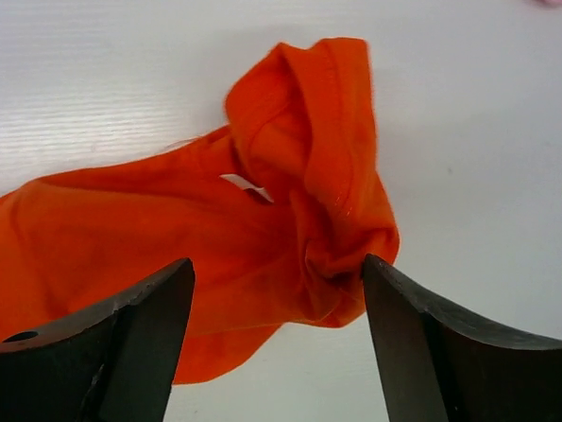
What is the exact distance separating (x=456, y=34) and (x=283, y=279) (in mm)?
210

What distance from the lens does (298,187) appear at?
0.659ft

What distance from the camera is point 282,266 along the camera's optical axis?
0.220m

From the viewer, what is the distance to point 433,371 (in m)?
0.075

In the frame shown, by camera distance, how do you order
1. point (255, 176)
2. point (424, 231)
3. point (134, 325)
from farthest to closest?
1. point (424, 231)
2. point (255, 176)
3. point (134, 325)

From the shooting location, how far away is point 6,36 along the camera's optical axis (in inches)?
8.73

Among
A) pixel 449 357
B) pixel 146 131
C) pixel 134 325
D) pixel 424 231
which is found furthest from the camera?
pixel 424 231

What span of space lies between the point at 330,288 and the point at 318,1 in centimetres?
18.4

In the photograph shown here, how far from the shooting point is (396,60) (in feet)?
0.846

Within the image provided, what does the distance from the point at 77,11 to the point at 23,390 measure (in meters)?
0.237

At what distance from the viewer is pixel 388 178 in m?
0.272

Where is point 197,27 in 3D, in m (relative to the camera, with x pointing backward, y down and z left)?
(-0.236, -0.114, 0.052)

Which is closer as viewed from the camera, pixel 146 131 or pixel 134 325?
pixel 134 325

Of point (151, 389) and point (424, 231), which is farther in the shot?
point (424, 231)

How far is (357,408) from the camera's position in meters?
0.303

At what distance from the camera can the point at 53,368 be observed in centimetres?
6.2

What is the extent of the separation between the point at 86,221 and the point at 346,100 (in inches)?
6.21

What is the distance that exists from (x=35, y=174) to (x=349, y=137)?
19.6cm

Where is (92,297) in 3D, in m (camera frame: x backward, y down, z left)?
(-0.217, 0.050, 0.109)

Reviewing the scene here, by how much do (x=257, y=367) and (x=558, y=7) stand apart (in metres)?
0.349

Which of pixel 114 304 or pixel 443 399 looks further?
pixel 114 304

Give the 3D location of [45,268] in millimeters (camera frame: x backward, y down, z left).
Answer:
(-212, 32, 133)

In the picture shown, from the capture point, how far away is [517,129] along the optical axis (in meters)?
0.281
